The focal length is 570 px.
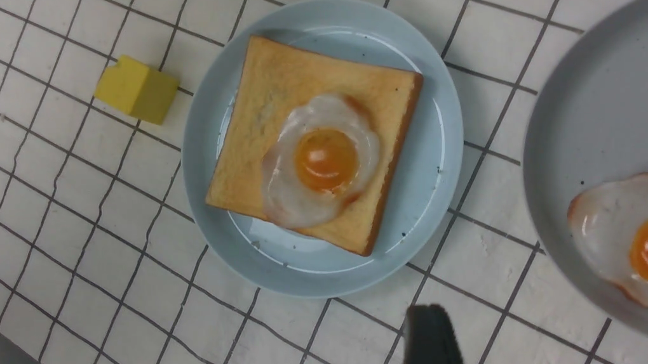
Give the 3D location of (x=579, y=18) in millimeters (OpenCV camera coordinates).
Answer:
(143, -91, 330)

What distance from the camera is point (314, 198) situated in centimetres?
34.8

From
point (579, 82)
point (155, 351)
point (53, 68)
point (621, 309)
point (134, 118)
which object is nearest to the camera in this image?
point (621, 309)

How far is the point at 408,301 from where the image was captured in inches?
13.47

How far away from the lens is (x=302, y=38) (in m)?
0.388

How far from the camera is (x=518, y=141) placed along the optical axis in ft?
1.086

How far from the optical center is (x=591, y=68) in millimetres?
318

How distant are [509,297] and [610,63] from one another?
0.139 m

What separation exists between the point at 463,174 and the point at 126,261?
0.248 meters

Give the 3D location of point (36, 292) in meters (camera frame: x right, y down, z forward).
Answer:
(-0.223, 0.086, 0.446)

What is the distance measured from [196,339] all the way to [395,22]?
0.245 metres

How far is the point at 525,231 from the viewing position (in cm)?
32.5

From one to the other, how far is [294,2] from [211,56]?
77mm

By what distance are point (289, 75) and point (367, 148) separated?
0.074m

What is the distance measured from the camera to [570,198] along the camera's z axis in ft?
1.038

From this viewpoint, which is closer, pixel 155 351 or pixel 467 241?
pixel 467 241

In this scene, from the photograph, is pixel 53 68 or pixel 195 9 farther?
pixel 53 68

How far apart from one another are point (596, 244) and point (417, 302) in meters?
0.103

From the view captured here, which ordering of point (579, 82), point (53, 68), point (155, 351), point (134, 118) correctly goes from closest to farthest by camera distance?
1. point (579, 82)
2. point (155, 351)
3. point (134, 118)
4. point (53, 68)

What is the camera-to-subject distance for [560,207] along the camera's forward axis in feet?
1.038

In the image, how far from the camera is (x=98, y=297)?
1.392 feet

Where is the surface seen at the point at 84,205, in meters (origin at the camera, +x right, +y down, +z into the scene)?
(-0.182, 0.018, 0.440)

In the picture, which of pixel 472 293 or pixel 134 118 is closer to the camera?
pixel 472 293
